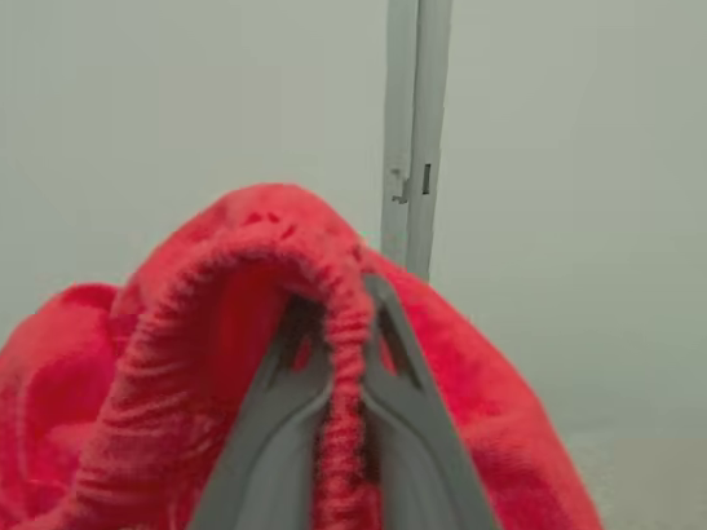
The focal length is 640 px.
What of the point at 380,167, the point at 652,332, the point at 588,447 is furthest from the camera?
the point at 652,332

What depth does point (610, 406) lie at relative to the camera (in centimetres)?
86.4

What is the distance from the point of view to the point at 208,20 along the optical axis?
54.0 cm

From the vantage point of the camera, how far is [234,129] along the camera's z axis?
0.58 metres

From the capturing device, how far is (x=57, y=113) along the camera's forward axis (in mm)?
524

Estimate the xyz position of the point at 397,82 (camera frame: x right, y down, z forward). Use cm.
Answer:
(4.4, -18.2, 62.6)

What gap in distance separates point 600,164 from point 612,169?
18 mm

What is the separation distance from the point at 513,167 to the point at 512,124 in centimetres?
4.7

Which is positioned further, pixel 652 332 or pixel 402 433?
pixel 652 332

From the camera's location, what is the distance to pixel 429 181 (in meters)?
0.68

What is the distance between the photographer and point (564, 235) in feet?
2.46

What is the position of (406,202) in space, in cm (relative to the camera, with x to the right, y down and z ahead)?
(5.6, -6.7, 67.4)

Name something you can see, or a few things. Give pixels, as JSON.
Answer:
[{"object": "hem", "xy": [344, 438]}]

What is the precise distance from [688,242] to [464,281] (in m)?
0.28

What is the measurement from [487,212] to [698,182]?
0.815ft

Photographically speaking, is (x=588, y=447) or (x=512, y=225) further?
(x=512, y=225)

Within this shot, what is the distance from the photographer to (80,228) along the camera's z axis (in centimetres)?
56.2

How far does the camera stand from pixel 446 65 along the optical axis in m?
0.63
